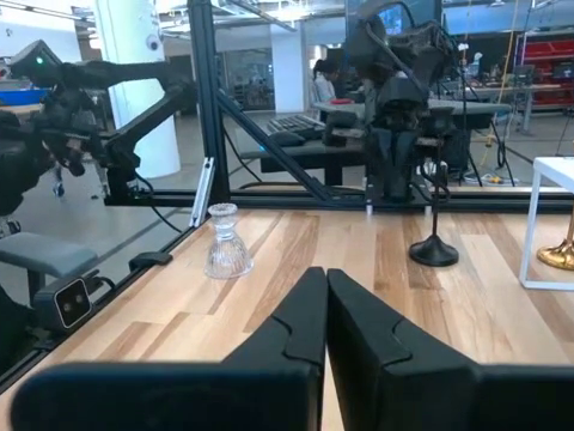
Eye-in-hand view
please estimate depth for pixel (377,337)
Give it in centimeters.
About 6.6 cm.
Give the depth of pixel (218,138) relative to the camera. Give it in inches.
About 30.6 in.
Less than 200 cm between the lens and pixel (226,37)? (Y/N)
N.
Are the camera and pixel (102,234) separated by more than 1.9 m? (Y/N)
Y.
